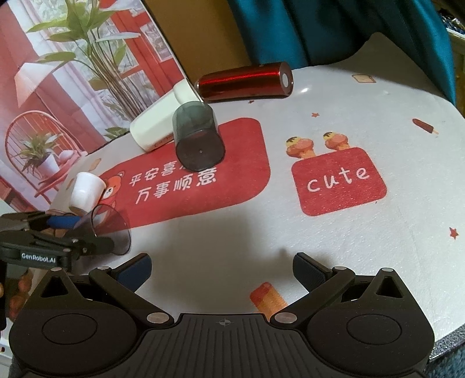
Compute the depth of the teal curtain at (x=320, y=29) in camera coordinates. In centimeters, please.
30.1 centimeters
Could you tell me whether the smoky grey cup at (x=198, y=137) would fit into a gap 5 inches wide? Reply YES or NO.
YES
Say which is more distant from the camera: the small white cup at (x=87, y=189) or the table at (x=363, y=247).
the small white cup
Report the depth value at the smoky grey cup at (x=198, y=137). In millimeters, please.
257 millimeters
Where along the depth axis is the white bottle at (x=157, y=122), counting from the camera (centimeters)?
32.6 centimeters
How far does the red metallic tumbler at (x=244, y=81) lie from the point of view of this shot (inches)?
13.5 inches
